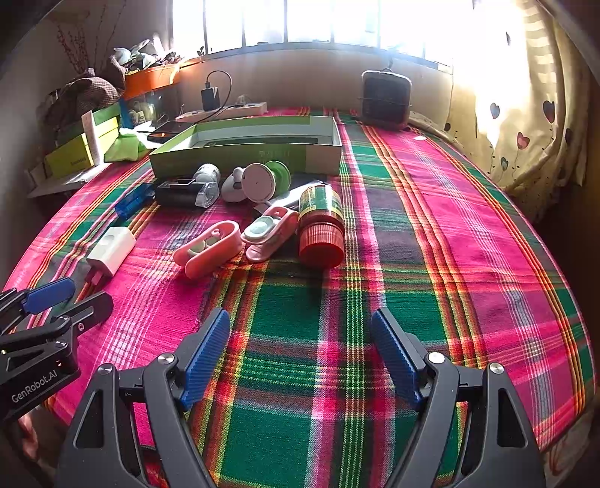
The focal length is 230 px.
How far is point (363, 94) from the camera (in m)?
0.397
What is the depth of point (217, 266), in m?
0.146
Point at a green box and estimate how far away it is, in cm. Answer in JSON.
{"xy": [221, 137], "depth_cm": 35.1}
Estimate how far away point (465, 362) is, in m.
0.096
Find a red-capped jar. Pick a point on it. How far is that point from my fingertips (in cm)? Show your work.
Where the fingertips would meet: at (300, 315), depth ≈ 12.9 cm
Red-capped jar: at (321, 229), depth ≈ 13.5 cm
Forward = object depth - fingertip depth = 13.5 - 12.9 = 0.6 cm
Right of the fingertips ≈ 1.3 cm
Down from the fingertips ≈ -5.0 cm
Distance = √(forward² + right² + down²) = √(0.6² + 1.3² + (-5.0)²) = 5.2 cm
